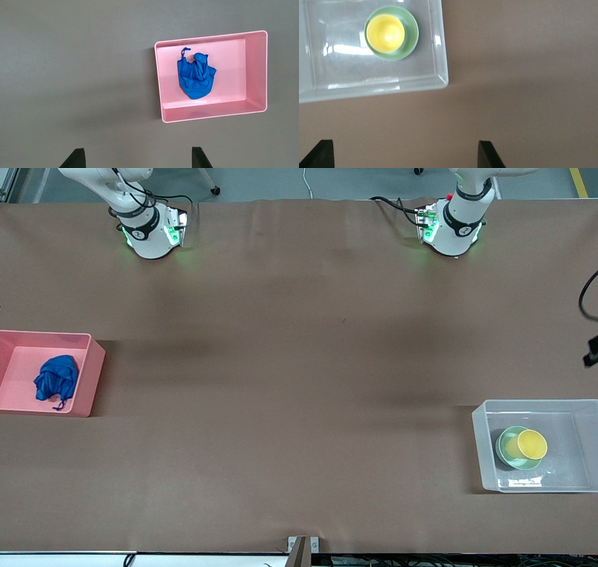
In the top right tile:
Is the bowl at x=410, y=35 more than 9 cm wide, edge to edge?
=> yes
